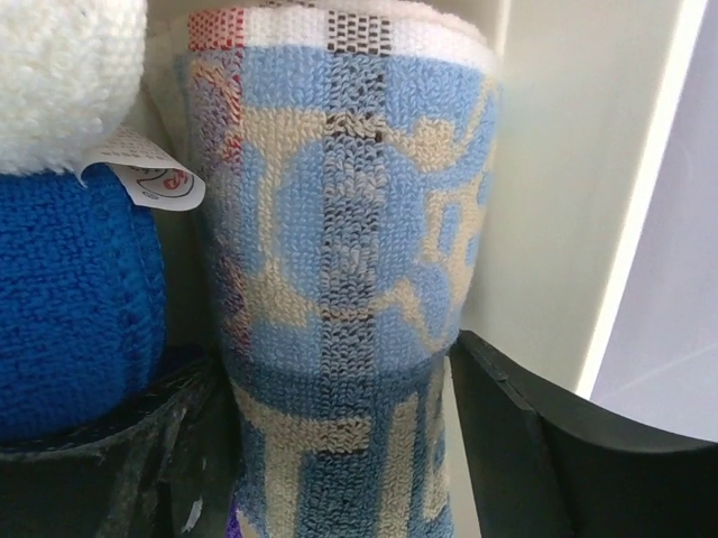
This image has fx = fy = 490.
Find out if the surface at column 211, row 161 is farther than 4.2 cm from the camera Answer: Yes.
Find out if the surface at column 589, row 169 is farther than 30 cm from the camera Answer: No.
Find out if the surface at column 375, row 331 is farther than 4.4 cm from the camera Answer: Yes.
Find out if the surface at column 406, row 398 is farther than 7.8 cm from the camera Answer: Yes.
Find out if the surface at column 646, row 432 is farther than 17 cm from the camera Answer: No.
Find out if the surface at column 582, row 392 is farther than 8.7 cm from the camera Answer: Yes.
